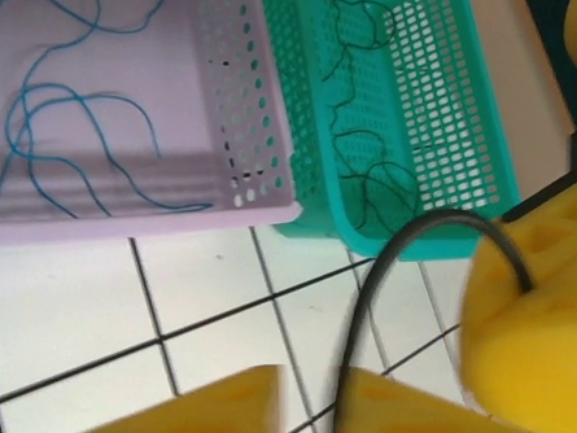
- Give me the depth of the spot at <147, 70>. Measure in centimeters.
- It's roughly 38.2 centimeters from the lens.
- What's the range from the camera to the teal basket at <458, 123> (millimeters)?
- Roughly 524 millimeters from the viewpoint.
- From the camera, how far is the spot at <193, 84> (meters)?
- I'd estimate 0.406 meters.
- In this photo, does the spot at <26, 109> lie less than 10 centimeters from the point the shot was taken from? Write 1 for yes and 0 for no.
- 0
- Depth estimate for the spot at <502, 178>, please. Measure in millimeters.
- Its depth is about 491 millimeters.
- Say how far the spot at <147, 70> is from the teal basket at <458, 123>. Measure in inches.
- My estimate is 12.4 inches.
